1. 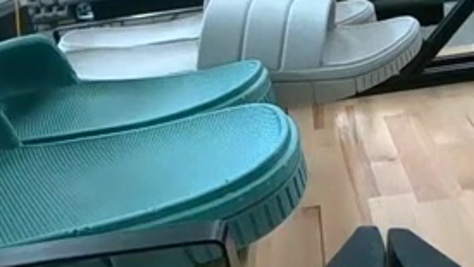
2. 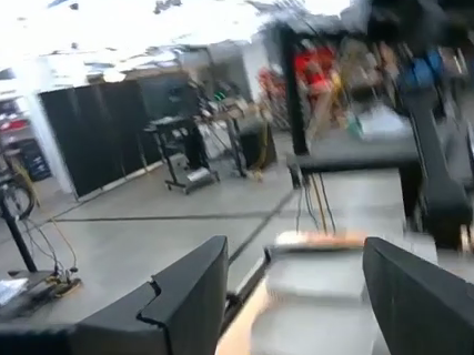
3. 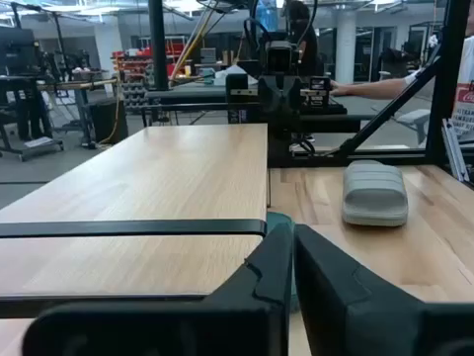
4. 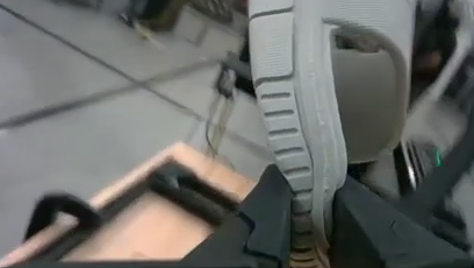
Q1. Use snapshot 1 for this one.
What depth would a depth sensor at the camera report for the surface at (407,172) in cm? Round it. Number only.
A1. 51

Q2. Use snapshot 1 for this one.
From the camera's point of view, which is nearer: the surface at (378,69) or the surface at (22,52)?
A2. surface at (22,52)

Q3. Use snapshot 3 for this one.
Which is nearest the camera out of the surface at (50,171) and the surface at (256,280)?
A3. surface at (256,280)

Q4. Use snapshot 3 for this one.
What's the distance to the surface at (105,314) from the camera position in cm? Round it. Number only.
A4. 4

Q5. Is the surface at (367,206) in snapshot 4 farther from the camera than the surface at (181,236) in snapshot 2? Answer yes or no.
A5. No

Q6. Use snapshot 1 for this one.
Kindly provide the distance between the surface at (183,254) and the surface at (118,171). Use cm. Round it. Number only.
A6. 7

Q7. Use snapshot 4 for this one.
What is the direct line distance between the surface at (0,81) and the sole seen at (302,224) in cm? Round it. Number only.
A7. 266

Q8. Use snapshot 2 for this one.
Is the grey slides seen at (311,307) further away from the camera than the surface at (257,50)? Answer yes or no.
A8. No

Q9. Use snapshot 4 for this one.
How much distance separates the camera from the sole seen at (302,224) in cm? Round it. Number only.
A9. 9

